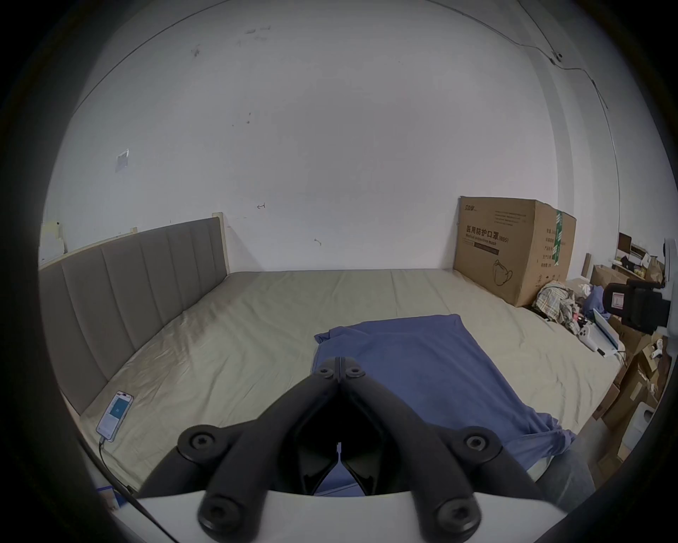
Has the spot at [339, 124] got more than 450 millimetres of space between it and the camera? yes
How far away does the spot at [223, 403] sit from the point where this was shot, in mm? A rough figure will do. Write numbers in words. three hundred eighteen millimetres
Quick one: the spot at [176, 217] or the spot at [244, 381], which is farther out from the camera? the spot at [176, 217]
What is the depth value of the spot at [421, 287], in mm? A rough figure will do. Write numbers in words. nine hundred thirty-one millimetres
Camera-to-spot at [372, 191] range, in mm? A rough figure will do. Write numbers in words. one thousand one hundred millimetres
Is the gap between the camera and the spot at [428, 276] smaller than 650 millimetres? no
